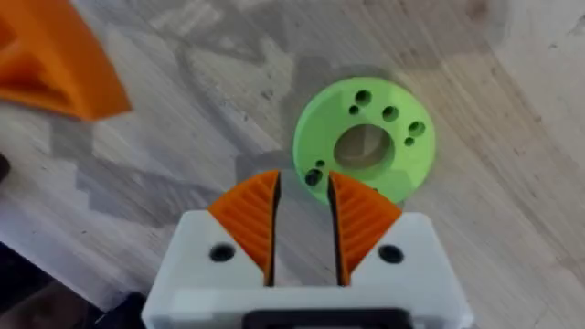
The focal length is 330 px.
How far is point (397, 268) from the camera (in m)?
0.133
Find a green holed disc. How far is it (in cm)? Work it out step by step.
Location: (360, 100)
Edge pixels: (294, 138), (434, 140)
Size in pixels = sqrt((434 - 294)**2 + (140 - 138)**2) = 140 px
Physical size ~ 8.7 cm
Distance = focal length * physical size / size in pixels = 330 * 8.7 / 140 = 20.5 cm
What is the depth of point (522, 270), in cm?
26.3
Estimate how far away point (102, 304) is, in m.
0.293
